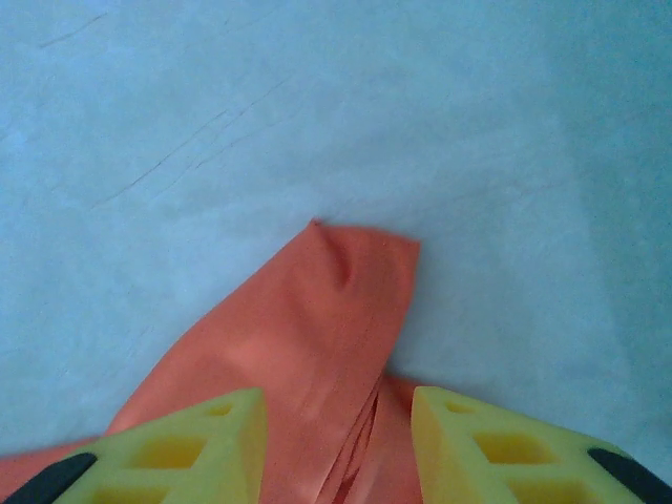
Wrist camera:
[request] the cloth located at [307, 331] less than 9 centimeters from the end effector fingertips
Reply YES or NO.
[reply] YES
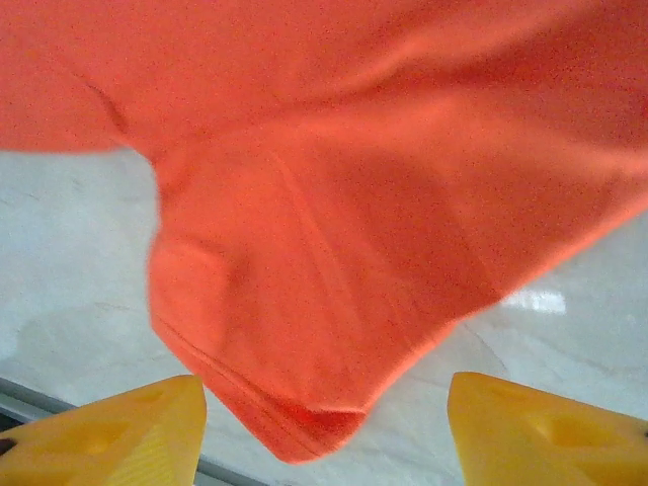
[request] the cloth located at [375, 166] less than 10 centimeters from the end effector fingertips
Reply YES or NO.
[reply] YES
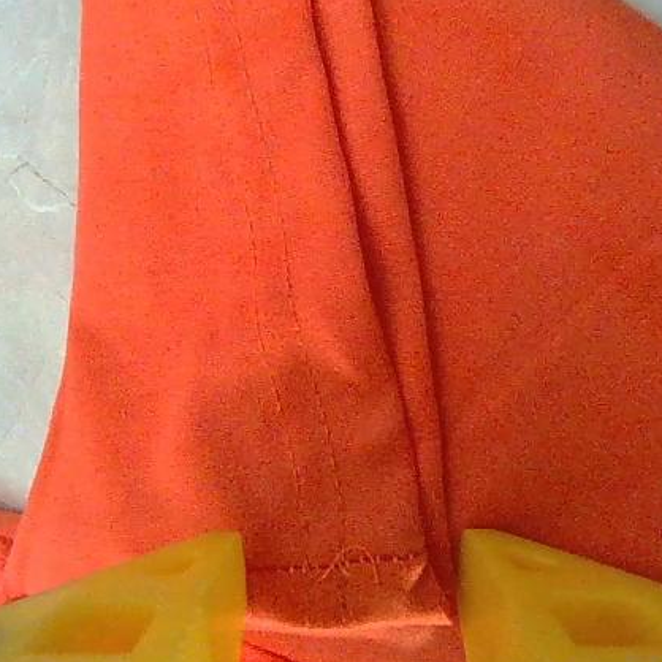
[request] the cloth located at [444, 255] less than 3 centimeters from the end effector fingertips
Reply YES or NO.
[reply] NO
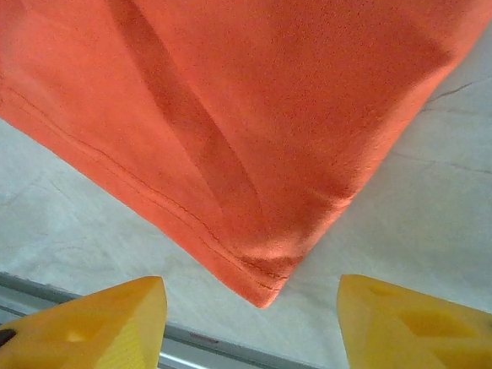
[request] the cloth located at [233, 98] less than 9 centimeters from the end effector fingertips
Reply YES or NO.
[reply] YES
